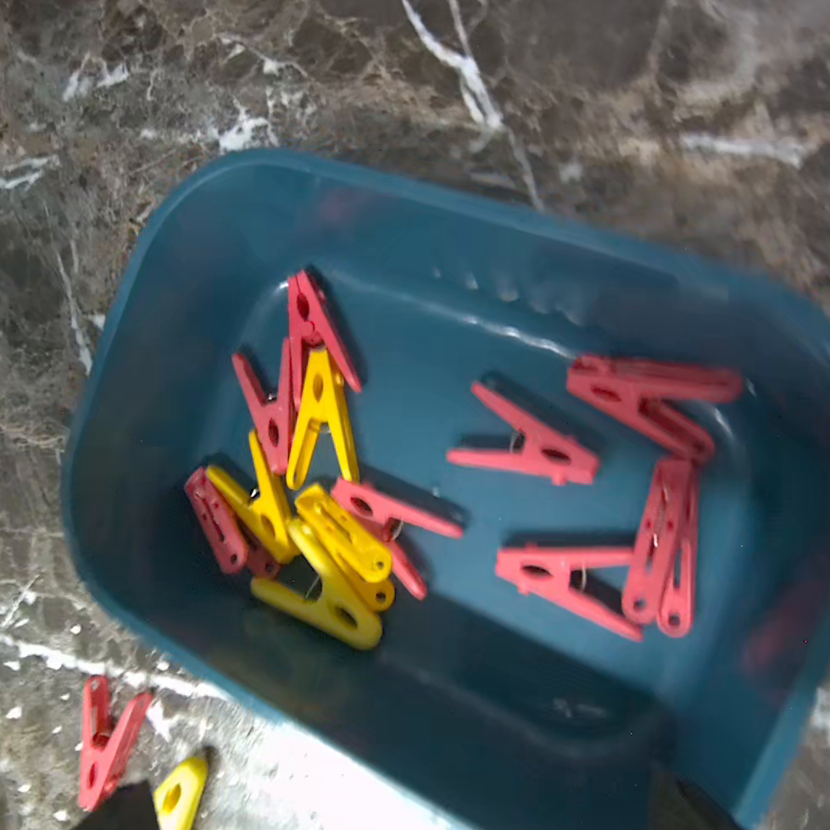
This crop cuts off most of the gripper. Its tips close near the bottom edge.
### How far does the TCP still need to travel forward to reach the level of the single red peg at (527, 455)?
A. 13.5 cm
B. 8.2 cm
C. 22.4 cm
A

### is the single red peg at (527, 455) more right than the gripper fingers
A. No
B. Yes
B

